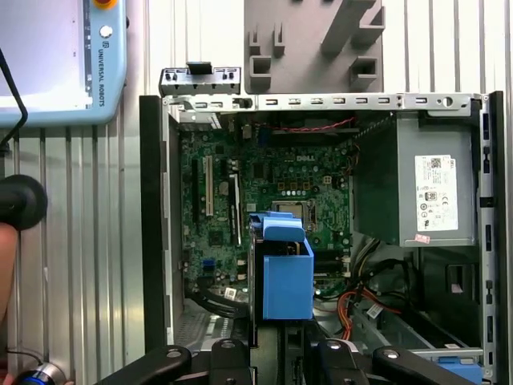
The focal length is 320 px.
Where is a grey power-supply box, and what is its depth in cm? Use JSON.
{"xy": [413, 180], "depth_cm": 32.3}
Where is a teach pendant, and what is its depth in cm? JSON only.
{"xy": [56, 65], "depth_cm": 44.3}
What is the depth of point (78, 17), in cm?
44.3
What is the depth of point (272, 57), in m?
0.472
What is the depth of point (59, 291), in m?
0.473
